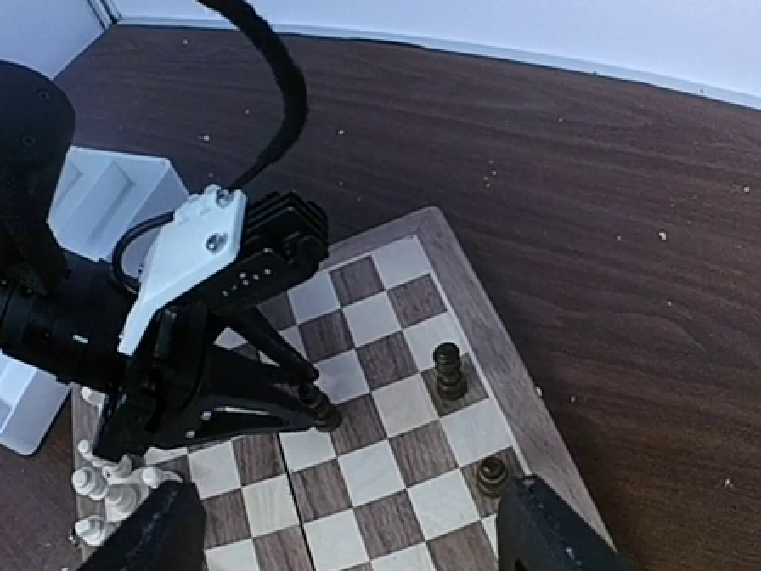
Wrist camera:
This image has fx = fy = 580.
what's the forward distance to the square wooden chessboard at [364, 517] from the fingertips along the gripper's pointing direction 11.8 cm.
